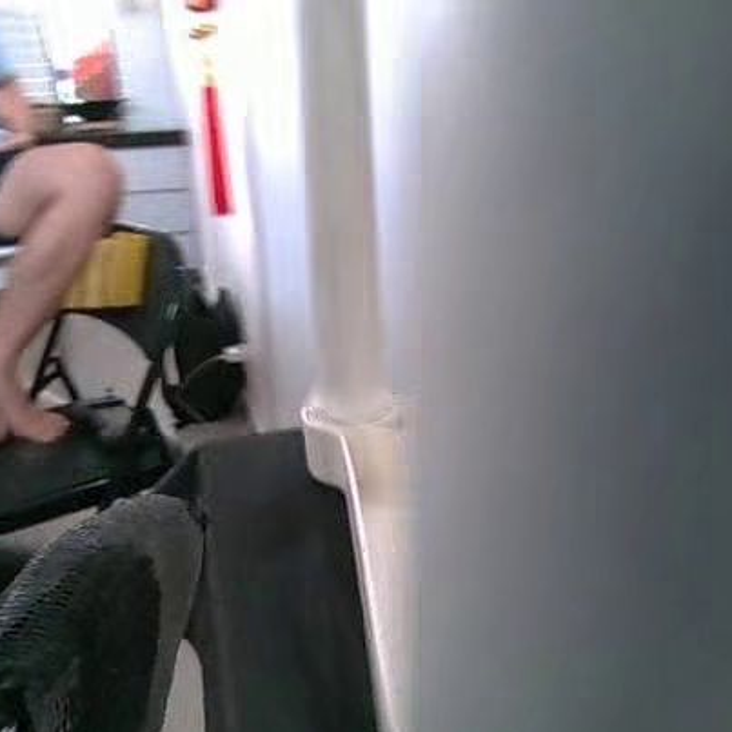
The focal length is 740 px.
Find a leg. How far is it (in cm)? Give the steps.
Position in the image: (55, 200)
Opposite edges: (4, 413), (66, 146)
Span in pixels = √((66 − 4)² + (413 − 146)²) = 274 px
Actual span ≈ 38.4 cm
Depth = focal length × actual span ÷ span in pixels = 740 × 38.4 ÷ 274 = 103.7 cm
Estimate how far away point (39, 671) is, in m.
0.065
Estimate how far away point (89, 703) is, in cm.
7.0
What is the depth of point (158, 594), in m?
0.085
